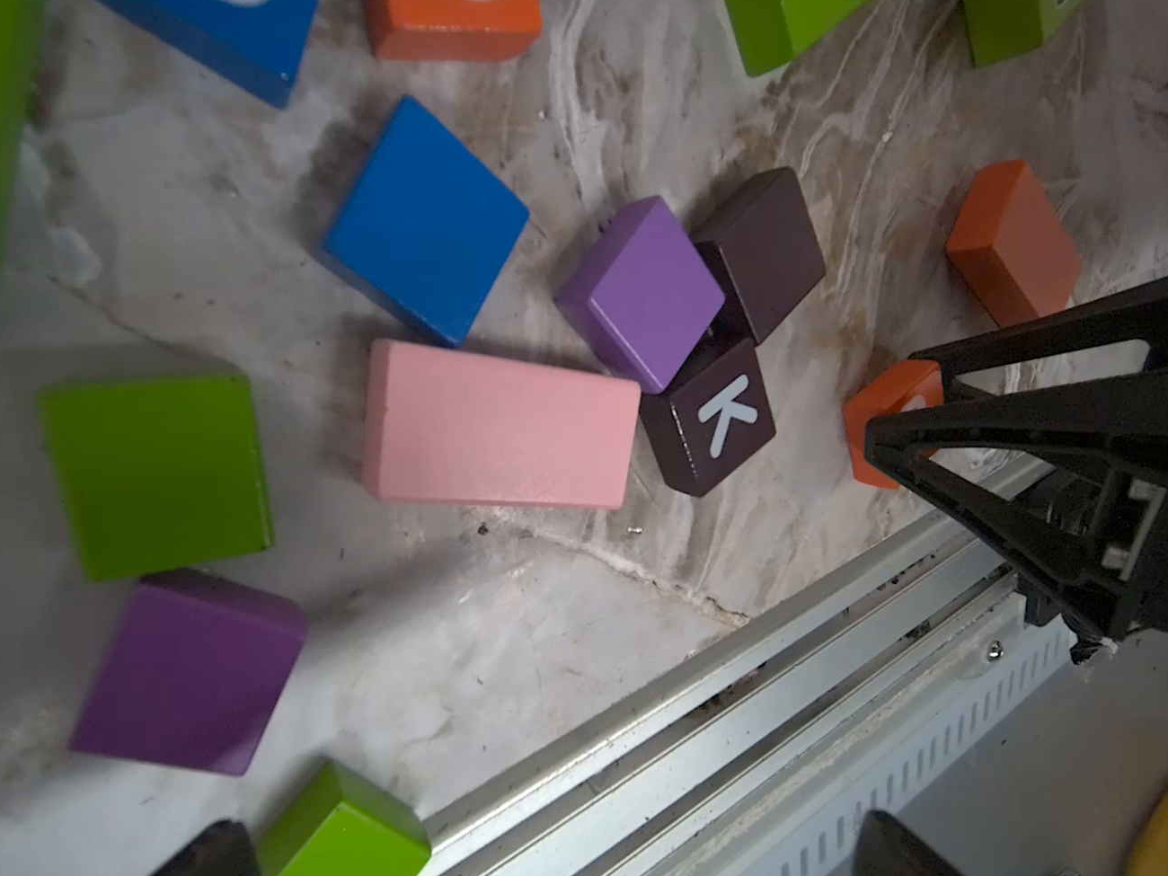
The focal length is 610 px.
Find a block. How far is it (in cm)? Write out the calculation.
Position in the image: (482, 429)
Opposite edges: (367, 418), (630, 456)
Span in pixels = sqrt((630 - 367)^2 + (456 - 418)^2) = 266 px
Physical span: about 6.0 cm
Distance from the camera = focal length * physical span / span in pixels = 610 * 6.0 / 266 = 13.8 cm
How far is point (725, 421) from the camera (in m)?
0.158
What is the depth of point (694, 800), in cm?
21.7
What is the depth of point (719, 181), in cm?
15.8
